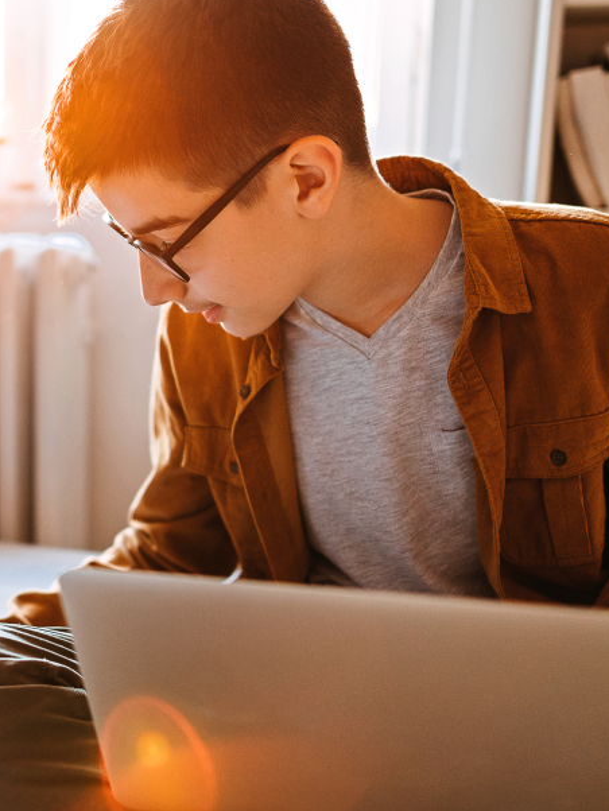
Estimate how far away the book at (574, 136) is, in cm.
137.3
